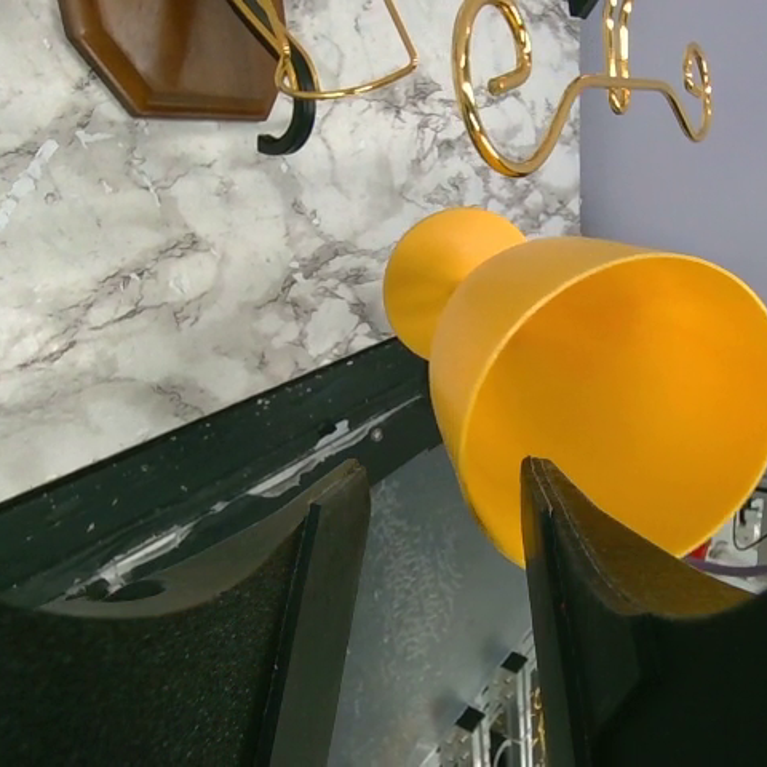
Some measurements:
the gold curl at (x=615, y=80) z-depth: 241 mm.
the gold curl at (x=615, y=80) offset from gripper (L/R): 64 mm to the right.
